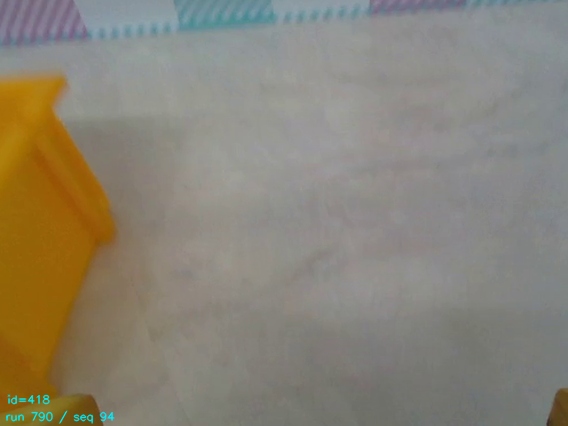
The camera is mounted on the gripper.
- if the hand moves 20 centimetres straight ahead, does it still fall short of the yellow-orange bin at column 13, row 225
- No.
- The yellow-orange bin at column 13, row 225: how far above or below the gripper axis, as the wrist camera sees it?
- Up: 0.5 centimetres.
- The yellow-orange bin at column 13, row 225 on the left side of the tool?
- Yes.
